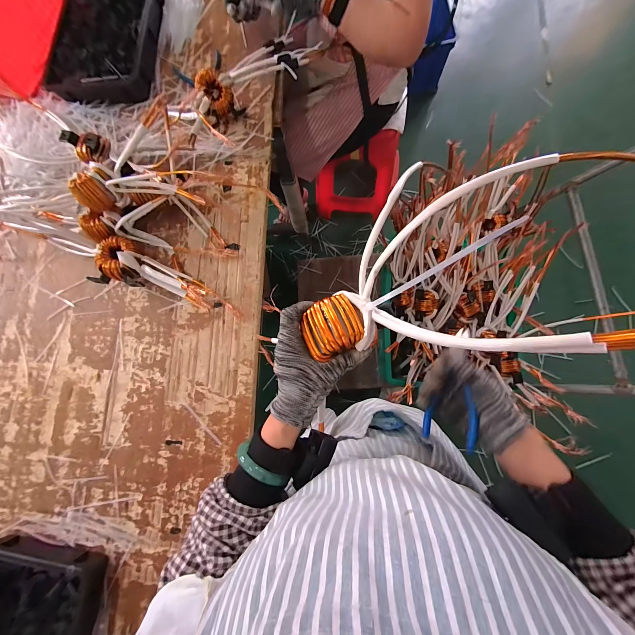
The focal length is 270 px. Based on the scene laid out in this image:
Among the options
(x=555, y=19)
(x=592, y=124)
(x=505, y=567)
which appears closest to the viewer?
(x=505, y=567)

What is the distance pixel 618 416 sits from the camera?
4.004 ft

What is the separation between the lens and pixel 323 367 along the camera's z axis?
28.9 cm

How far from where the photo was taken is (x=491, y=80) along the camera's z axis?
64.54 inches

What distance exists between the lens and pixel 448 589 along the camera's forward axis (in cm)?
13.3

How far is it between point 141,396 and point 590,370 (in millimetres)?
1562

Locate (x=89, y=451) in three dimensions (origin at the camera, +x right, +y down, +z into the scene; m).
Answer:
(-0.473, 0.277, 0.559)

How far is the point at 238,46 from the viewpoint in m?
0.710

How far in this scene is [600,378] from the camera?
1.060m

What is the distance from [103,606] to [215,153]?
94.7 cm

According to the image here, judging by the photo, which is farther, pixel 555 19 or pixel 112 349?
pixel 555 19

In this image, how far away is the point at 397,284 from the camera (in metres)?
0.922

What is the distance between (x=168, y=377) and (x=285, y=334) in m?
0.408

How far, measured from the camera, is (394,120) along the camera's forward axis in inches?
36.94

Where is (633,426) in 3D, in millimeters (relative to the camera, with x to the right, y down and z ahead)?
(1375, 475, 1177)

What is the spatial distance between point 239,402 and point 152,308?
0.943 feet

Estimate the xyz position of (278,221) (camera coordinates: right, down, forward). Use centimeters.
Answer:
(-19.8, -49.1, 138.1)

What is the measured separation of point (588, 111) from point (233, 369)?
207.2cm

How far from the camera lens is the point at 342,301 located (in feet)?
0.975

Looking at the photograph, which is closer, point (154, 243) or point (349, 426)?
point (349, 426)

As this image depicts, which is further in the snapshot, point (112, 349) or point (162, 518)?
point (112, 349)

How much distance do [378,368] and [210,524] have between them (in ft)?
2.829

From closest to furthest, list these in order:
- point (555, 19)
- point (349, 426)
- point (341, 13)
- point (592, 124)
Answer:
point (349, 426), point (341, 13), point (592, 124), point (555, 19)
